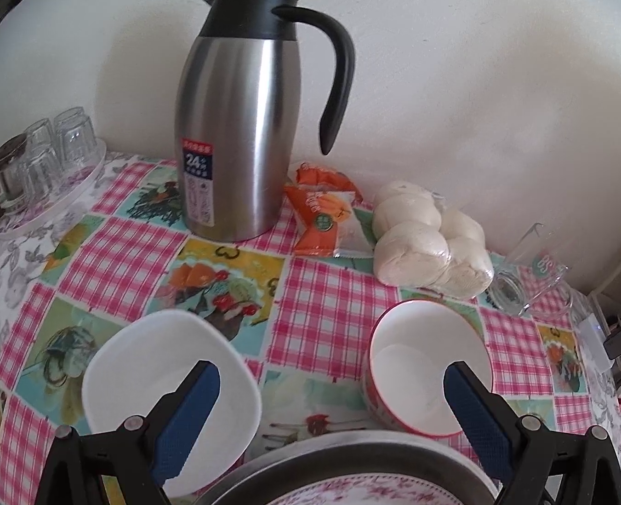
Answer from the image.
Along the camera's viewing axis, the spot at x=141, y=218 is 30.5 centimetres out.
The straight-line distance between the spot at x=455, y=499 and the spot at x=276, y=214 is 32.3 centimetres.
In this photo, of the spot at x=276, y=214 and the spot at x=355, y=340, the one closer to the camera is the spot at x=355, y=340.
